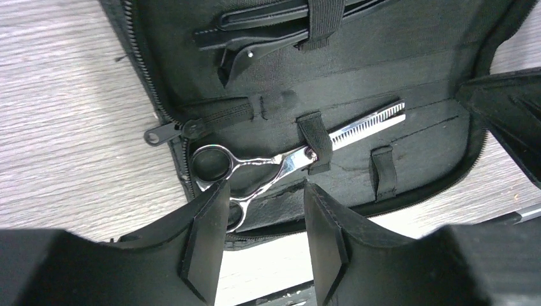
[request] Which way to the scissors at pixel (293, 159) from the tool tip, left or right?
[reply] right
[request] How far the fingers are from the black case at pixel (418, 46)? I need it in cm. Roughly is fine.
[reply] 12 cm
[request] Measure the sideways offset of the strap at pixel (311, 124) from the jaws. I need it in cm. Roughly is fine.
[reply] right: 3 cm
[request] how far forward along the tool axis is the strap at pixel (311, 124) relative to the finger tips
I need it in cm. Roughly is fine.
[reply] 4 cm
